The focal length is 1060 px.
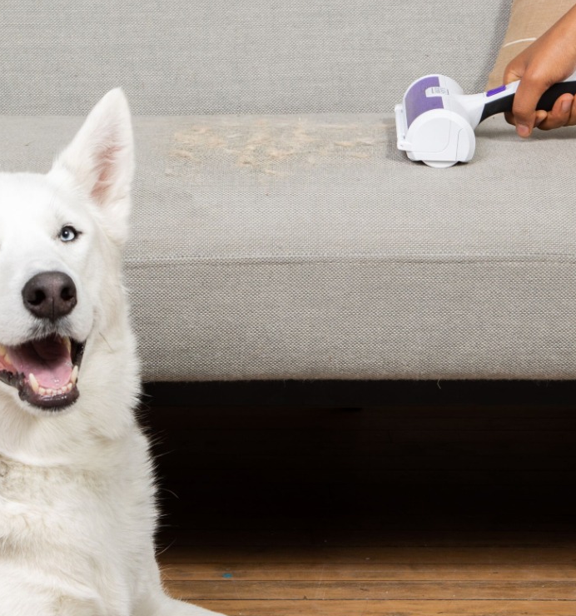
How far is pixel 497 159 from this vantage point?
1823mm

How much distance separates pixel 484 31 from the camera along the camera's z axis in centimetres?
250

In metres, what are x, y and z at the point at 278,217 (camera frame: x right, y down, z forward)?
(-0.02, -0.14, 1.66)

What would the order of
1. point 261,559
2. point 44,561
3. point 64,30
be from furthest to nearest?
point 64,30, point 261,559, point 44,561

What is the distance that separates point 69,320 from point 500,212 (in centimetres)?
72

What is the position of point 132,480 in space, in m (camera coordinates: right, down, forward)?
(-0.22, 0.25, 1.53)

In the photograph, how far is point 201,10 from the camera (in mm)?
2495

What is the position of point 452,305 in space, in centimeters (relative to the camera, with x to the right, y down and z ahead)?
(26, -1, 166)

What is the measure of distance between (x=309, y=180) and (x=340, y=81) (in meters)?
0.83

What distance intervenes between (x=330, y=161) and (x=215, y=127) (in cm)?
33

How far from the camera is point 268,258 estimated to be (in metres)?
1.64

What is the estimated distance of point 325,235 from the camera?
164 centimetres

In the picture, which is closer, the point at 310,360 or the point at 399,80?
the point at 310,360

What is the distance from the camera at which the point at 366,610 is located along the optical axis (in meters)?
1.83

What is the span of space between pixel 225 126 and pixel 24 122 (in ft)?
1.34

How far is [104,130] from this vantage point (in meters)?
1.51

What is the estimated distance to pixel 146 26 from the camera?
8.17 ft

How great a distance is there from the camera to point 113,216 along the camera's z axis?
1540mm

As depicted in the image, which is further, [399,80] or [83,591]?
[399,80]

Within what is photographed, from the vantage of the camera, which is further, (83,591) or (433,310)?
(433,310)

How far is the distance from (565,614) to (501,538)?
0.29 m

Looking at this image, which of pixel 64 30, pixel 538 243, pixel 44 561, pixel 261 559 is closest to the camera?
pixel 44 561

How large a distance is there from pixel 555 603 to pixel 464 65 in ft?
4.15
